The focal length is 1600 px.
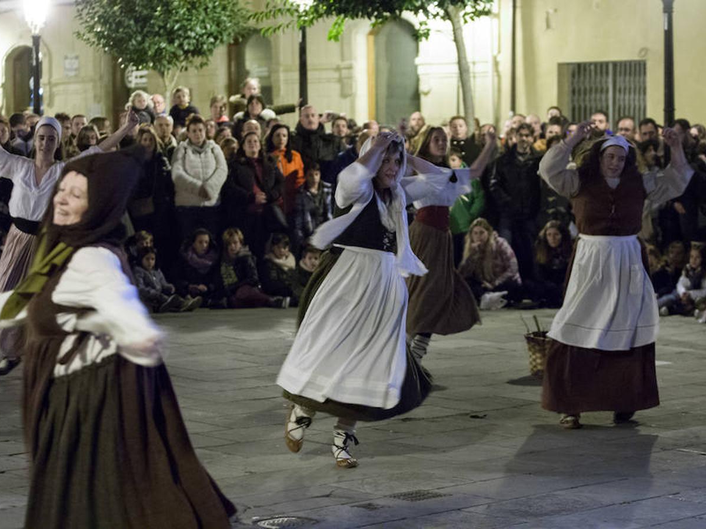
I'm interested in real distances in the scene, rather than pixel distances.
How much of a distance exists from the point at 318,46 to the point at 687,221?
14.6 meters

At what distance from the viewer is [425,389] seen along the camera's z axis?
30.1 ft

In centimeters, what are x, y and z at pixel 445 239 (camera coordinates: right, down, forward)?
(71, -19, 1223)

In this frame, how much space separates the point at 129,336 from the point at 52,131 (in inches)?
236

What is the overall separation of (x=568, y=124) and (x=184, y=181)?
6.58 metres

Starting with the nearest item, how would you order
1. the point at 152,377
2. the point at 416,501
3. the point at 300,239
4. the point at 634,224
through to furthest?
the point at 152,377 → the point at 416,501 → the point at 634,224 → the point at 300,239

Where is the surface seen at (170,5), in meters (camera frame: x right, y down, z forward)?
(-3.36, -4.77, 29.52)

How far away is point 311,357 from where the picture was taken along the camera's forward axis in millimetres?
8815

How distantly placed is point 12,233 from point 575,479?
5296 mm

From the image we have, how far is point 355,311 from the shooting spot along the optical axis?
347 inches

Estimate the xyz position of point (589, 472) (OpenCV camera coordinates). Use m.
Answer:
(1.28, 1.13, 8.64)

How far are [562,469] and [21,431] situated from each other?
3.40 m

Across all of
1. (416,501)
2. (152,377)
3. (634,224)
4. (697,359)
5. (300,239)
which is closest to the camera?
(152,377)

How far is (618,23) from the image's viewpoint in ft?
87.5

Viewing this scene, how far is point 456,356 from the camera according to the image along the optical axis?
44.1 feet

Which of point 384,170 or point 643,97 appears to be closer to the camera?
point 384,170

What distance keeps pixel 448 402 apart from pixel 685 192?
6.53m

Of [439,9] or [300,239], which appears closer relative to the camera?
[300,239]

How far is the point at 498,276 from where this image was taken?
1711cm

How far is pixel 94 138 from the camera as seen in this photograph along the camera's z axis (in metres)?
16.0

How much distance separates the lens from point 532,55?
27673 mm

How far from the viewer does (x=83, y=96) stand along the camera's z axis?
3606 centimetres

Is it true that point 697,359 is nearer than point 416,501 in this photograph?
No
